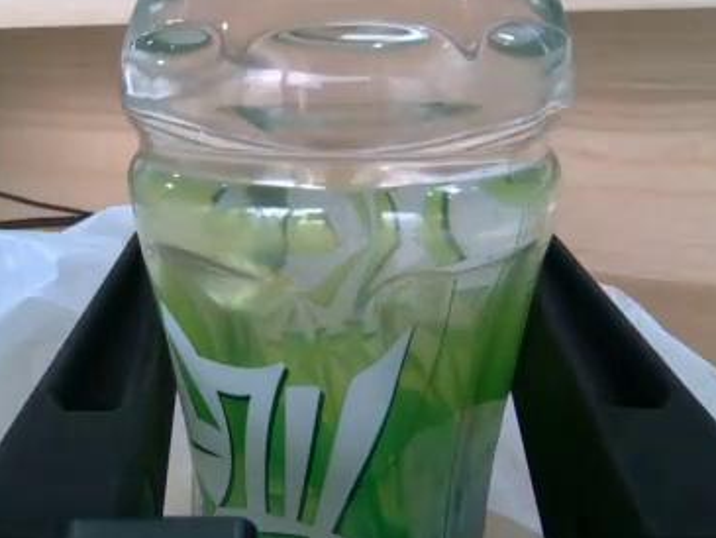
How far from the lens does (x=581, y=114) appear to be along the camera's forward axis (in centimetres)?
33.9

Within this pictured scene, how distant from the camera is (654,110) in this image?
0.33 metres

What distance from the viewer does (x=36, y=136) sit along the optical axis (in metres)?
0.41

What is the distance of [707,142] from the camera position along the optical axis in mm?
335

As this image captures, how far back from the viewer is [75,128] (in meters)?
0.40

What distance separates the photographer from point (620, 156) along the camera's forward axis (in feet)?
1.13

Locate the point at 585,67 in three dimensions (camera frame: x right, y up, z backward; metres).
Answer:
(0.113, 0.102, -0.327)

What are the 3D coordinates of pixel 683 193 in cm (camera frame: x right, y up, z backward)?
(16.9, 4.0, -35.0)

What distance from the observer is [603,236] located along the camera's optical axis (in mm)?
369

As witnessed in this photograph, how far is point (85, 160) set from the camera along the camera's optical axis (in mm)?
412

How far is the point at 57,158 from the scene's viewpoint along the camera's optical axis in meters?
0.41

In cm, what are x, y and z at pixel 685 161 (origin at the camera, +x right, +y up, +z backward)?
(16.7, 5.6, -34.2)

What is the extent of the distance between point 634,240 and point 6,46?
0.40m
